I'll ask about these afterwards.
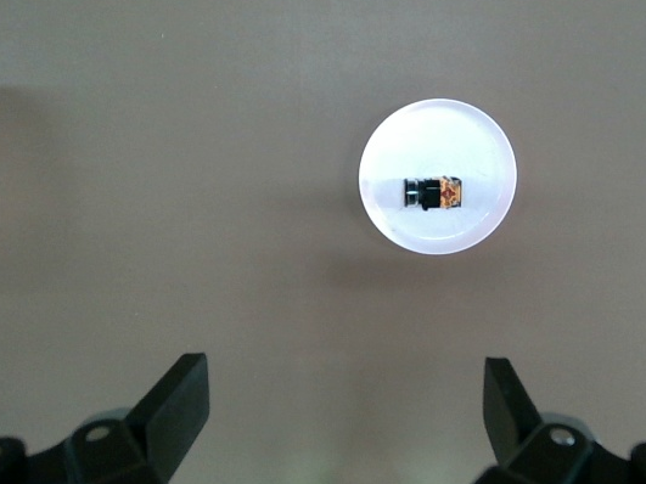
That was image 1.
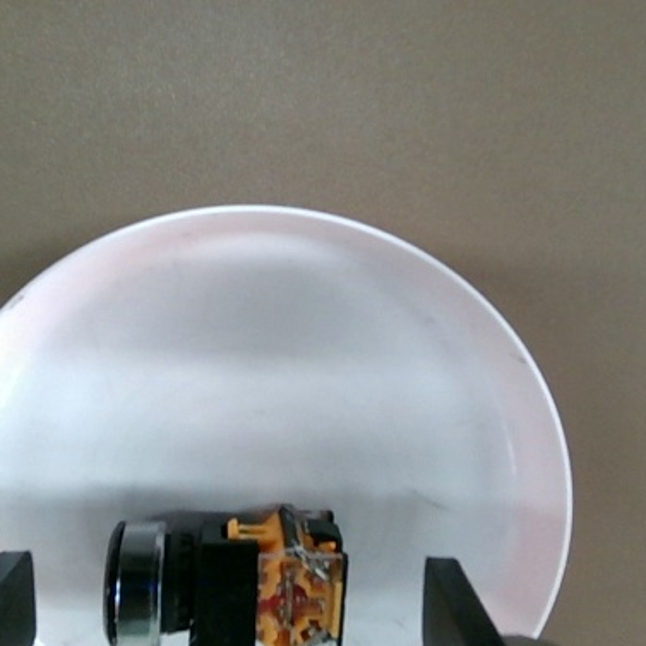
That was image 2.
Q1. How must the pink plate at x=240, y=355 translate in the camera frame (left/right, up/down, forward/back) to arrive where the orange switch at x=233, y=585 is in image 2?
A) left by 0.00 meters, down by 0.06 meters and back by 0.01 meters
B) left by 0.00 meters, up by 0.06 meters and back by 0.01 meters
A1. A

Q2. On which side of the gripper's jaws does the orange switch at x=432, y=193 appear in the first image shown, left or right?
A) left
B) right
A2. B

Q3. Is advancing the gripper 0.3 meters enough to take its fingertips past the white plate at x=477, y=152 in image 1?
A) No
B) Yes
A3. A

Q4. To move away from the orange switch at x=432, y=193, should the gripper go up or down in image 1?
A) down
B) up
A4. A

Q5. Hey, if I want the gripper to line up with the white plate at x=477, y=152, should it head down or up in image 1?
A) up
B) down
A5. A

